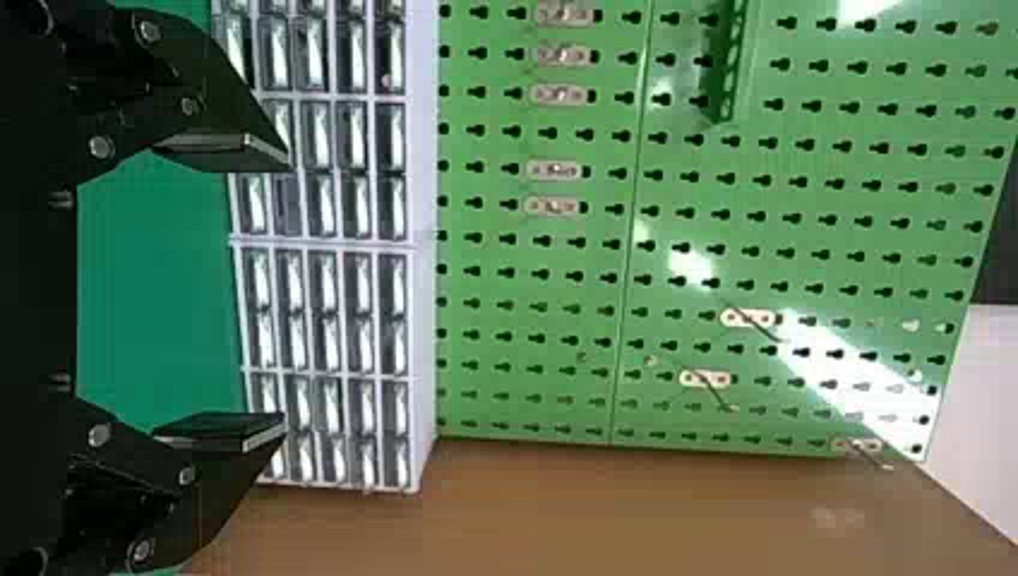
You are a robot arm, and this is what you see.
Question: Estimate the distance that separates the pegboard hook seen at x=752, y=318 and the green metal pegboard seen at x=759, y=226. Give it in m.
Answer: Close to 0.148 m.

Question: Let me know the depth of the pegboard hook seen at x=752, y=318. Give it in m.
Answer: 0.834 m, roughly.

